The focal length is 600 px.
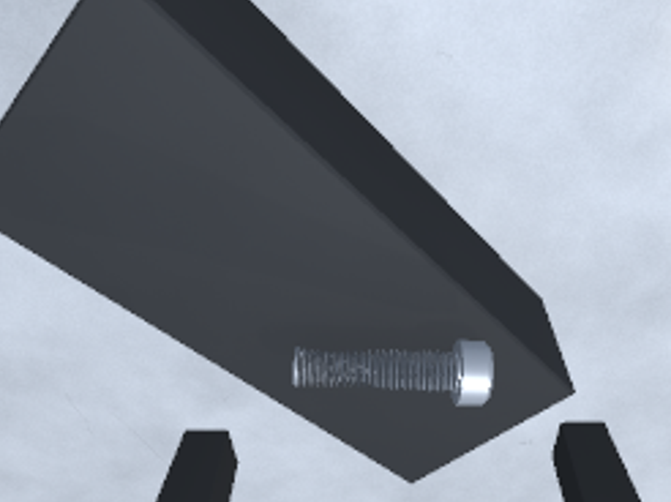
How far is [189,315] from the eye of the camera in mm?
143

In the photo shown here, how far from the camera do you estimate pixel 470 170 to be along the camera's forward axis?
0.167m

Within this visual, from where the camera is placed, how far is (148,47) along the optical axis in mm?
111

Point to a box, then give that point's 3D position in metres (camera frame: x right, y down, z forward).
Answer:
(252, 211), at (-0.016, -0.007, 0.127)

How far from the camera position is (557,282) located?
186mm

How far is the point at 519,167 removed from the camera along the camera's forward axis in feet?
0.544

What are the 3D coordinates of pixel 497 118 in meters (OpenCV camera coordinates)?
(0.042, -0.033, 0.159)

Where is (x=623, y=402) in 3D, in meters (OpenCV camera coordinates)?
(0.111, 0.058, 0.216)

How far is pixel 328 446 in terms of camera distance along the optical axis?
23.5cm

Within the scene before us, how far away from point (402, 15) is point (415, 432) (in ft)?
0.347

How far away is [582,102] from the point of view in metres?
0.155

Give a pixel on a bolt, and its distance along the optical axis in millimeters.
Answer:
[405, 369], 136 millimeters

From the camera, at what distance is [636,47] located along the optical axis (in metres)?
0.148
